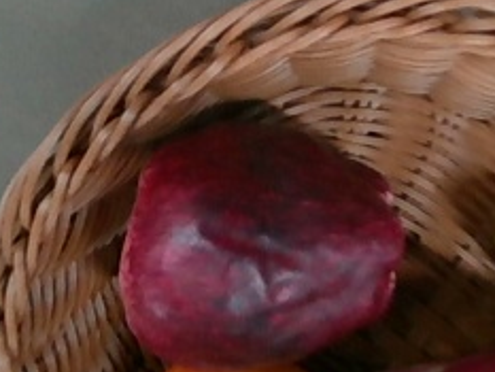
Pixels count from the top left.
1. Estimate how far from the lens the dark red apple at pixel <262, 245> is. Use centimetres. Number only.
21.5
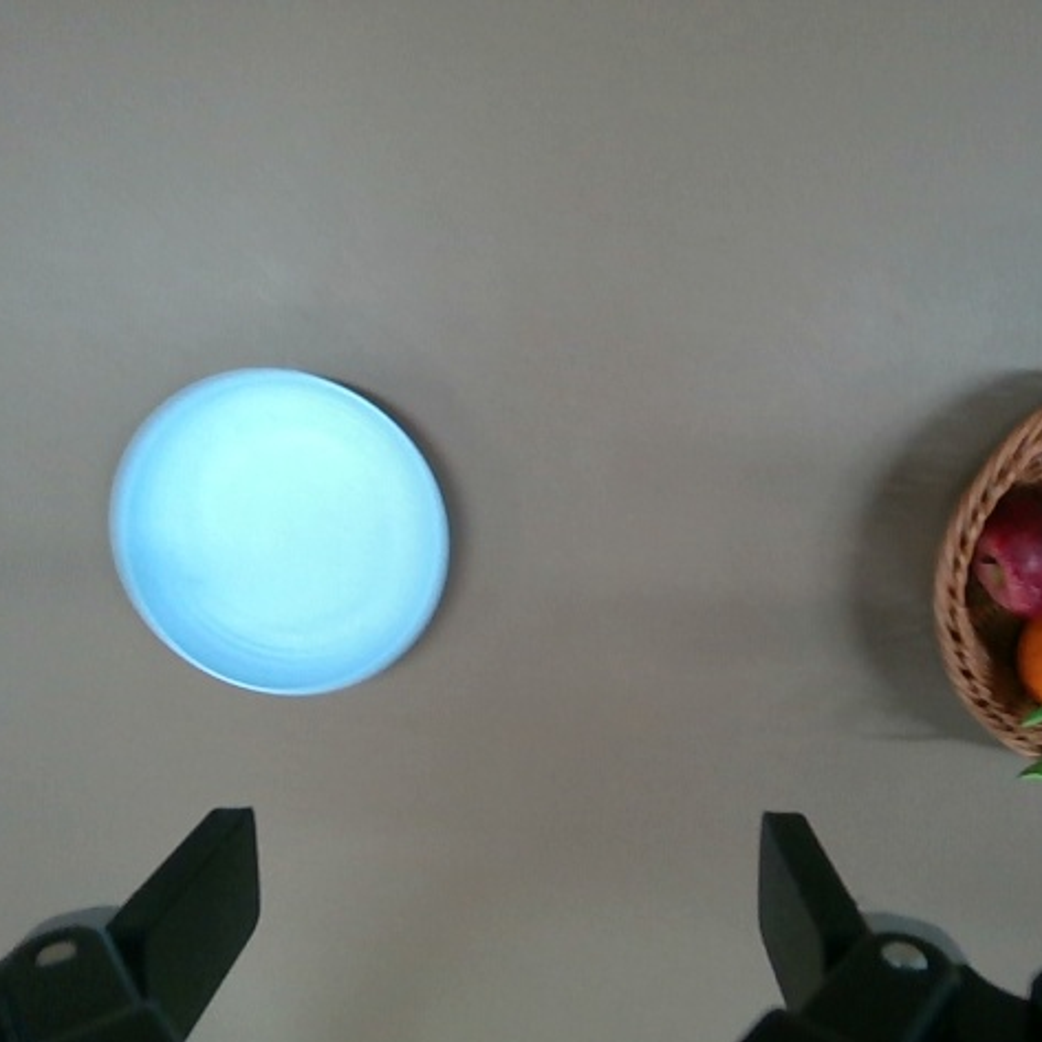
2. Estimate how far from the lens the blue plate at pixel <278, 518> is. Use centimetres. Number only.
53.1
